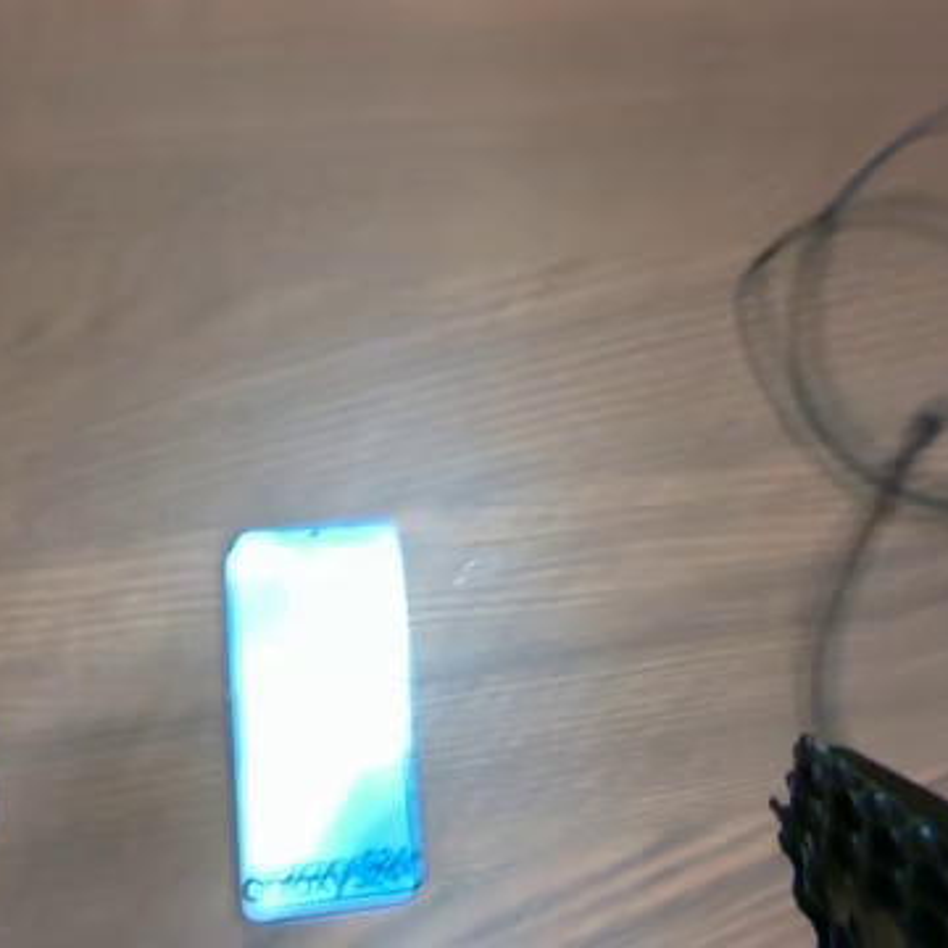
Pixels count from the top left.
- lateral move to align with the phone at column 317, row 588: Left by 3.4 cm
- jaw tips to the phone at column 317, row 588 forward along the approach axis: 25.6 cm
